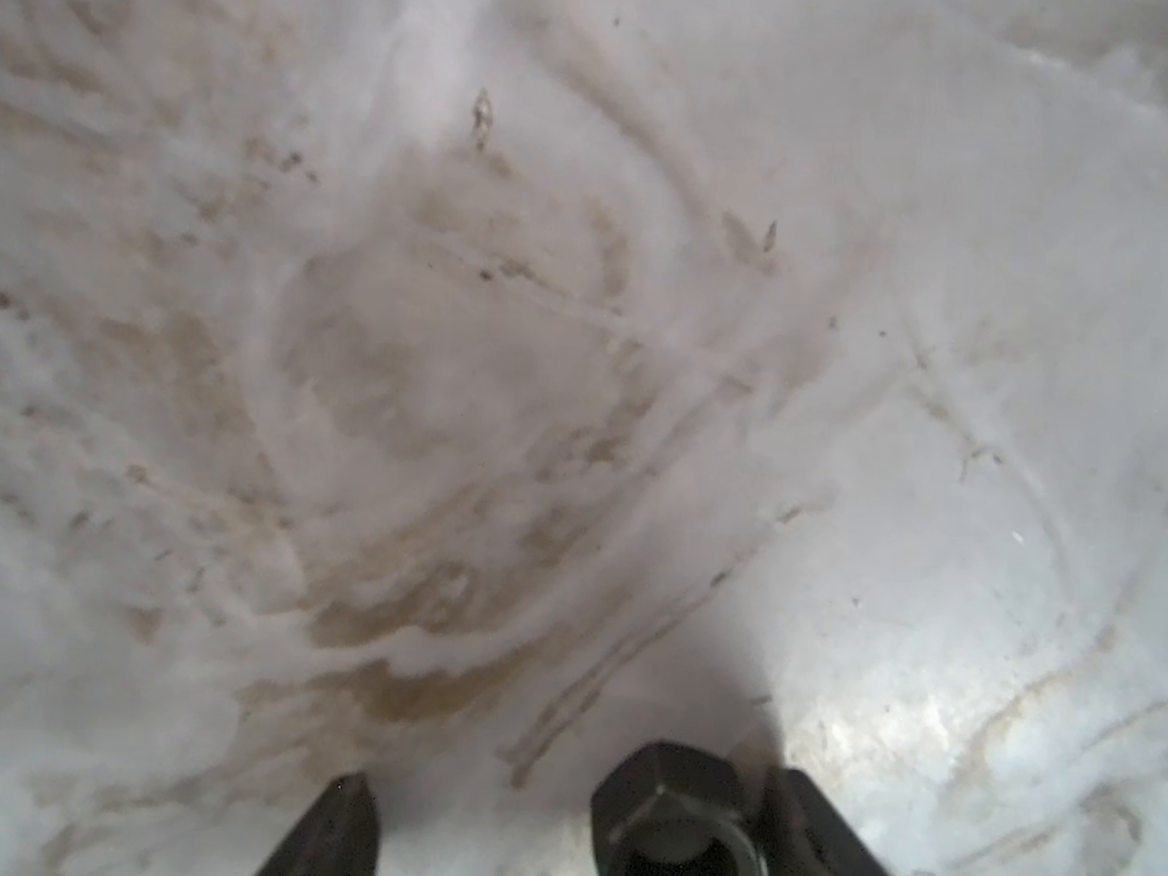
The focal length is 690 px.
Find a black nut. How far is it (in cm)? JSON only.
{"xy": [679, 864], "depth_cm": 9.2}
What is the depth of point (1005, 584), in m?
0.093
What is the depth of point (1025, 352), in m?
0.088
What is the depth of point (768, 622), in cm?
9.4
